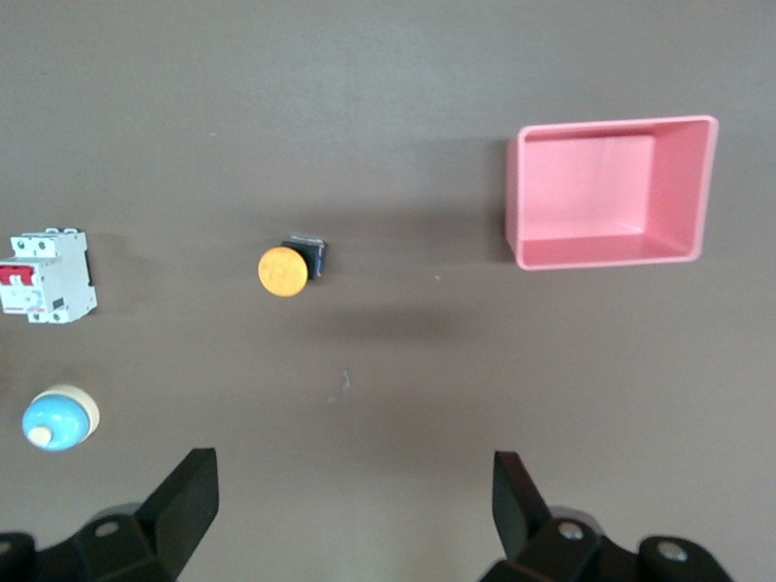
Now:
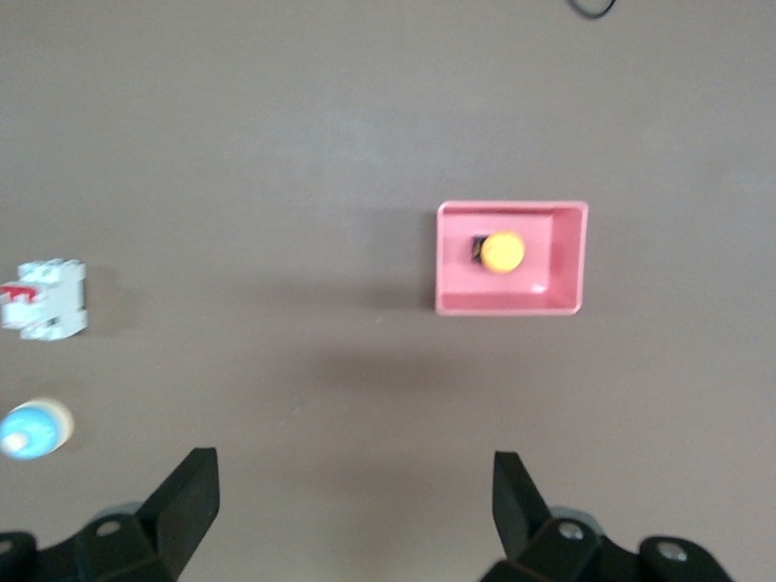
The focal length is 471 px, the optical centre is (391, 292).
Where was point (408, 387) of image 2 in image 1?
[475, 354]
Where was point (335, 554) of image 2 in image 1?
[398, 534]
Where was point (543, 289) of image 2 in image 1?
[642, 229]
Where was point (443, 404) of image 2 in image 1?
[517, 372]
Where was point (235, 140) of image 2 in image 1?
[248, 61]
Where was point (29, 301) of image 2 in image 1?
[28, 281]
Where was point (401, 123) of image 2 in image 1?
[460, 22]
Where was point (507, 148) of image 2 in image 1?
[600, 47]
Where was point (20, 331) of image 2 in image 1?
[26, 315]
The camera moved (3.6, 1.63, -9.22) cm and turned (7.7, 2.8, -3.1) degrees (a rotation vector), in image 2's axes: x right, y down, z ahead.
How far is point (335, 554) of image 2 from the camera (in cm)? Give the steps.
Match in image 1: (398, 534)
Lens distortion: small
Without the rotation = (398, 534) rotated by (-7.7, -2.8, 3.1) degrees = (359, 620)
Parallax in y = 620 - 554 = 66 px
Pixels from centre = 620 - 292 = 328 px
Depth = (focal length * move down - pixels from centre * move ahead) / parallax = (471 * 1.63 - 328 * (-9.22)) / 66 = (767.73 - (-3024.16)) / 66 = 3791.89 / 66 = 57.5 cm
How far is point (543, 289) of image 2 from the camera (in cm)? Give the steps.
Match in image 1: (642, 229)
Lens distortion: small
Without the rotation = (642, 229) rotated by (-7.7, -2.8, 3.1) degrees = (613, 306)
Parallax in x = 613 - 543 = 70 px
Pixels from centre = 613 - 391 = 222 px
Depth = (focal length * move right - pixels from centre * move ahead) / parallax = (471 * 3.6 - 222 * (-9.22)) / 70 = (1695.6 - (-2046.84)) / 70 = 3742.44 / 70 = 53.5 cm
